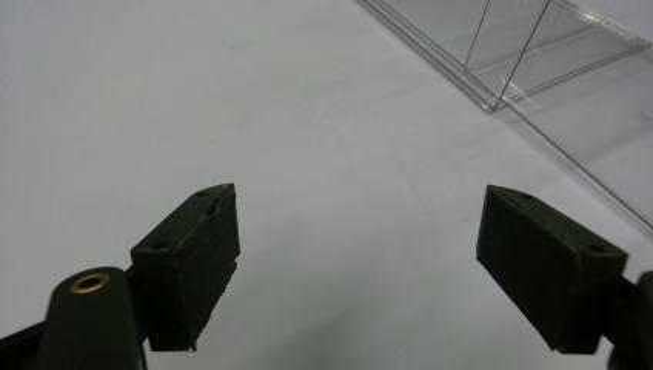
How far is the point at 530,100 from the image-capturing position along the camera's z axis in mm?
213

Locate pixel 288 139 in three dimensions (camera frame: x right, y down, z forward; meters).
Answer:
(-0.022, -0.027, 0.196)

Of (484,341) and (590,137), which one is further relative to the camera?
(590,137)

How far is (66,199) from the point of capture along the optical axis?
17.2cm

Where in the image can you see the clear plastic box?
(539, 70)

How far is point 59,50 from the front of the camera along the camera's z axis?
9.91 inches

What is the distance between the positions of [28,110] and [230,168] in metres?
0.146

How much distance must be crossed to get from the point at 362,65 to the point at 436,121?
0.070 meters

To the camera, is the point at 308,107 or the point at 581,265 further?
the point at 308,107

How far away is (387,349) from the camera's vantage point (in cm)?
13.1

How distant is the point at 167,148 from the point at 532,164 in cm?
20.6

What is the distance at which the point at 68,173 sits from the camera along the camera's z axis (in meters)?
0.183

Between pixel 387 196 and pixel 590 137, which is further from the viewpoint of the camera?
pixel 590 137

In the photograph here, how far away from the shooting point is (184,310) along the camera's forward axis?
66mm

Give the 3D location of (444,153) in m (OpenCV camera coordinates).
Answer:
(0.066, -0.018, 0.189)

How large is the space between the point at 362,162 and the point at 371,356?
3.82 inches

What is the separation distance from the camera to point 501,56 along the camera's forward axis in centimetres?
24.0

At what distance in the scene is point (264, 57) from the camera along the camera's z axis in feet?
0.799
